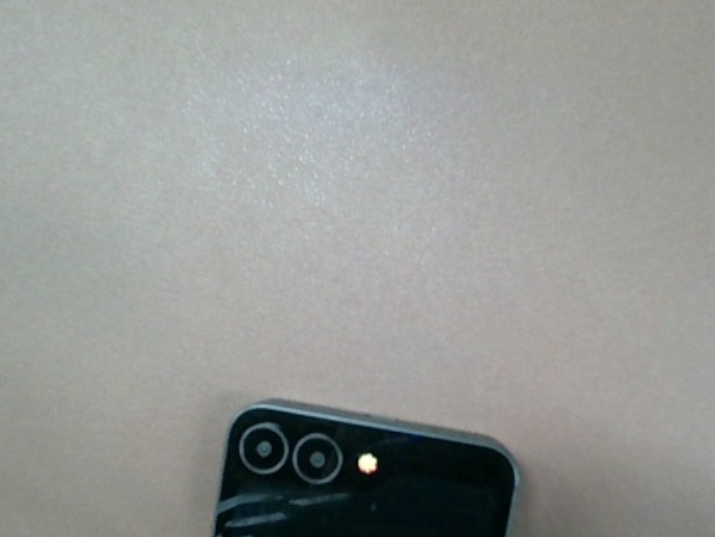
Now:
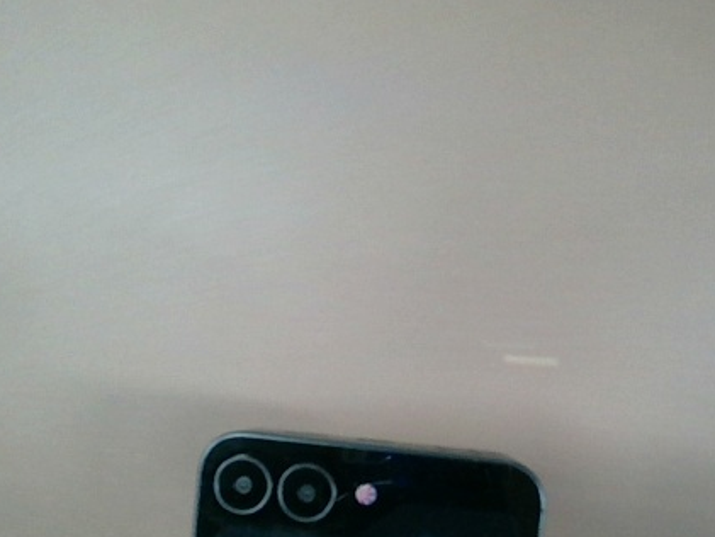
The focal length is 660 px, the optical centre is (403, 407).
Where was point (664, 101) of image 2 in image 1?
out of view
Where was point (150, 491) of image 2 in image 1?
[538, 442]
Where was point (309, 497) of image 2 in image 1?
moved
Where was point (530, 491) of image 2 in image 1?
moved
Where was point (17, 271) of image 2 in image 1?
[423, 135]
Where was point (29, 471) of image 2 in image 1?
[389, 394]
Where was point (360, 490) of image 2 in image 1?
moved
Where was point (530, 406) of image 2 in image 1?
out of view
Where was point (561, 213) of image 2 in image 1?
out of view
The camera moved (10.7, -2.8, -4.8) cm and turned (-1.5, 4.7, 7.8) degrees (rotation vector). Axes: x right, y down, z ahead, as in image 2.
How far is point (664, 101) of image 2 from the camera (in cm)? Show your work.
Match in image 1: out of view, so can't triangulate
Depth by eye ≈ 21.4 cm
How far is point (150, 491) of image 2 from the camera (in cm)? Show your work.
Match in image 1: (538, 442)
Lens distortion: small
Without the rotation = (538, 442) rotated by (1.5, -4.7, -7.8) degrees = (485, 410)
Disparity in x = 485 − 150 = 335 px
Pixels from centre = 485 − 403 = 82 px
Depth = (focal length × move right − pixels from centre × move ahead) ÷ disparity = (660 × 10.7 − 82 × (-4.8)) ÷ 335 = (7062 − (-393.6)) ÷ 335 = 7455.6 ÷ 335 = 22.3 cm
